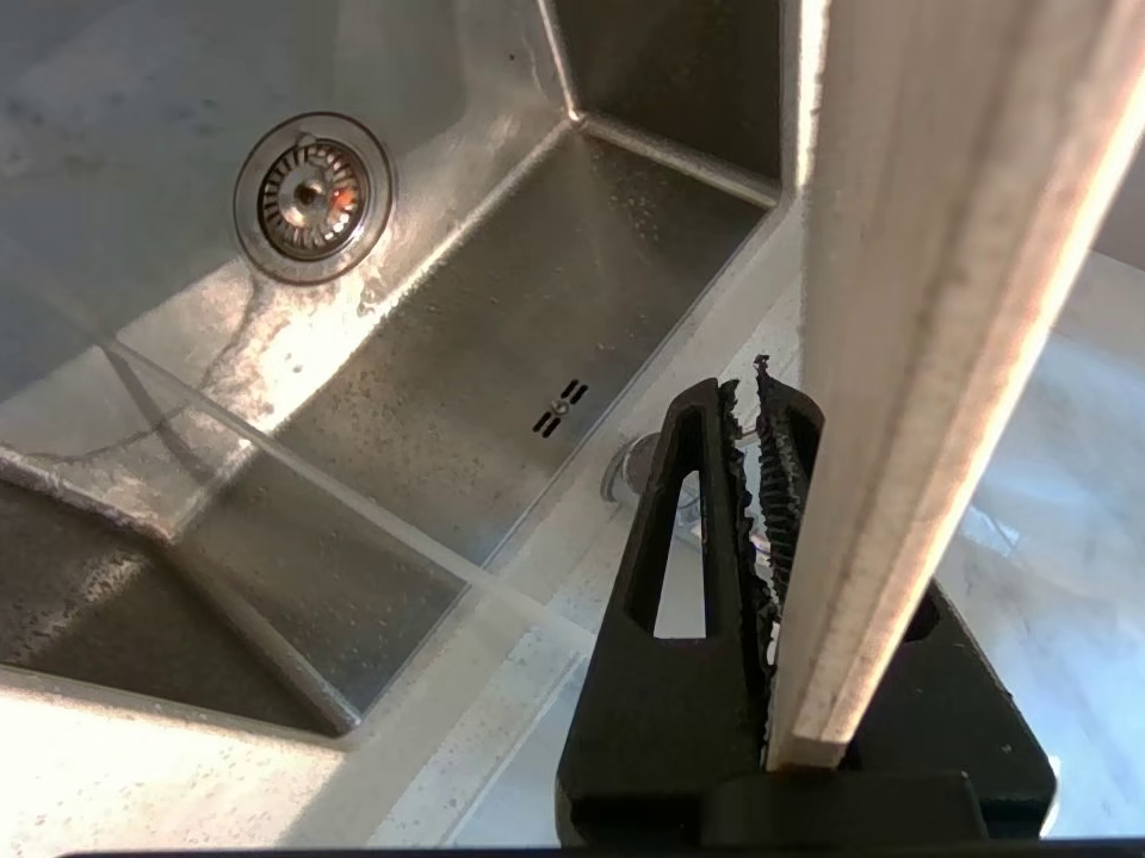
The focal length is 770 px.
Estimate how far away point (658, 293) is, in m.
0.593
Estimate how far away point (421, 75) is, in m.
0.530
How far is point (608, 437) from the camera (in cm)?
54.9
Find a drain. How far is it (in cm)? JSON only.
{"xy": [311, 186], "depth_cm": 50.2}
